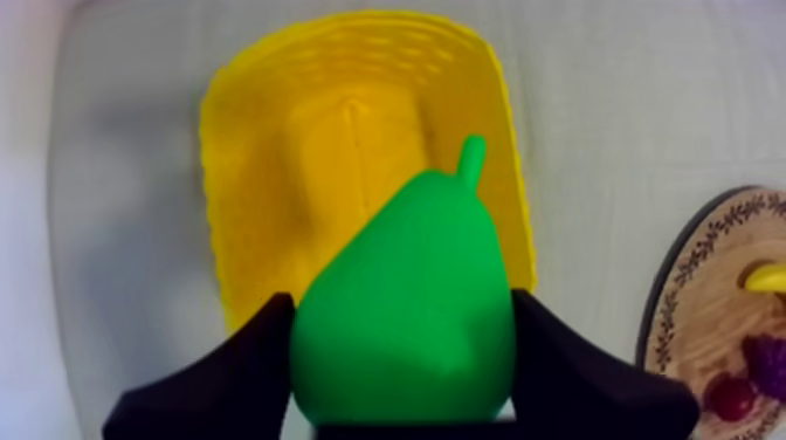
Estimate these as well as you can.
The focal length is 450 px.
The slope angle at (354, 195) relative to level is 3°.
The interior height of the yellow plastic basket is 10.9 cm.
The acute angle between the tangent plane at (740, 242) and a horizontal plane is 9°.
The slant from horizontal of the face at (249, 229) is 82°.
